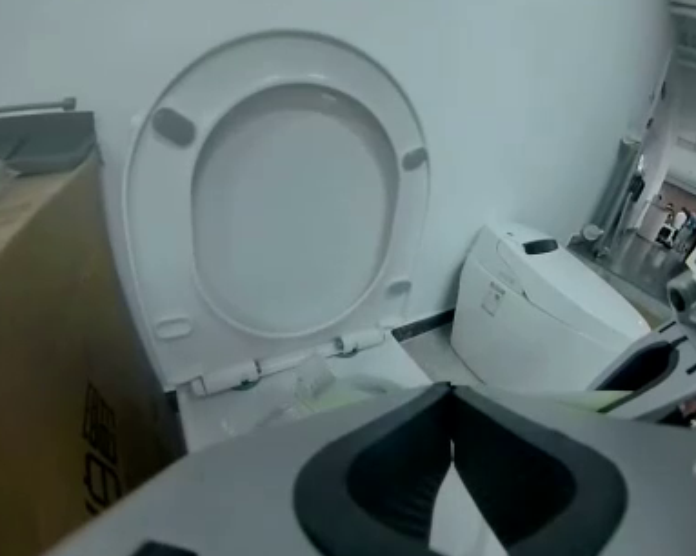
Need to know how much deeper point column 375, row 189 is than point column 507, row 400.
A. 193 mm
B. 271 mm
=> B
the camera and the raised seat at column 284, row 60 less than 400 mm apart?
A. Yes
B. No
=> A
between point column 680, row 166 and point column 189, row 302 which is further from camera
A. point column 680, row 166
B. point column 189, row 302
=> A
Tell me if point column 209, row 397 is beyond 200 mm from the camera.
A. Yes
B. No
=> A
